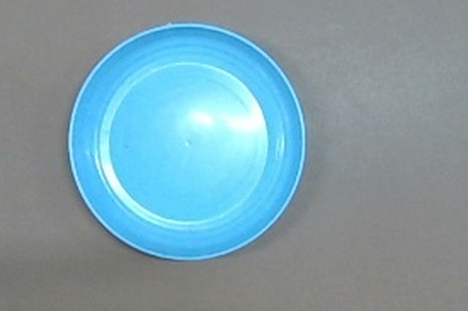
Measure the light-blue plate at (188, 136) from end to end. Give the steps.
Actual span ≈ 20.0 cm
Opposite edges: (186, 24), (186, 259)
Span in pixels = 259 − 24 = 235 px
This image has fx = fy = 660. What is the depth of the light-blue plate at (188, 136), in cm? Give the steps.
Distance from the camera = focal length × actual span / span in pixels = 660 × 20.0 / 235 = 56.2 cm
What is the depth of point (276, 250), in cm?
58.1
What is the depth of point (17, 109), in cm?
57.0
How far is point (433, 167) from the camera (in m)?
0.581
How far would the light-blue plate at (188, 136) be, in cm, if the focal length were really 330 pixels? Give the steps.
Distance from the camera = focal length × actual span / span in pixels = 330 × 20.0 / 235 = 28.1 cm
